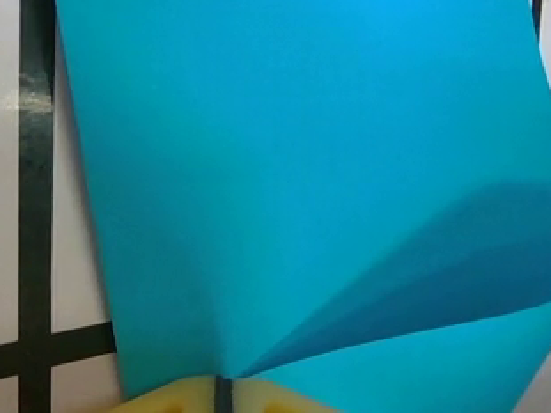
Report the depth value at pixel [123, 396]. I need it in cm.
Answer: The camera is 8.7 centimeters from pixel [123, 396].
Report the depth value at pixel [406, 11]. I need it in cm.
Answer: The camera is 10.8 centimeters from pixel [406, 11].
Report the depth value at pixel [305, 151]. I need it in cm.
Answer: The camera is 9.8 centimeters from pixel [305, 151].
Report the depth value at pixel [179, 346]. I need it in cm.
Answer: The camera is 9.0 centimeters from pixel [179, 346].
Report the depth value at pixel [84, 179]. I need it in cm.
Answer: The camera is 7.8 centimeters from pixel [84, 179].
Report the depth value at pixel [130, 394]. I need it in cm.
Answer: The camera is 8.7 centimeters from pixel [130, 394].
